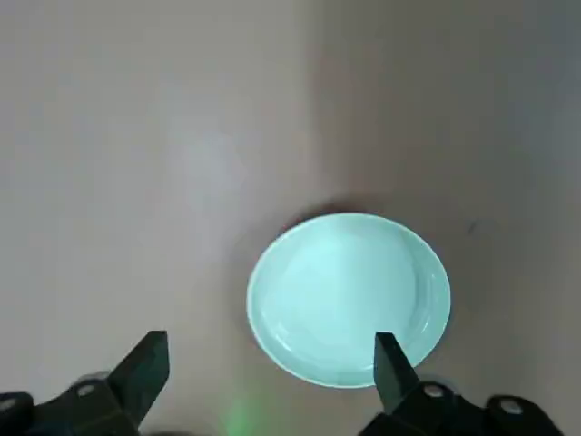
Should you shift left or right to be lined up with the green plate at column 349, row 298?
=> right
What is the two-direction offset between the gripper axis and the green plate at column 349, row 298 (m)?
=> right by 0.062 m / down by 0.050 m
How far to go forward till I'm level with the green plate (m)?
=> around 0.196 m
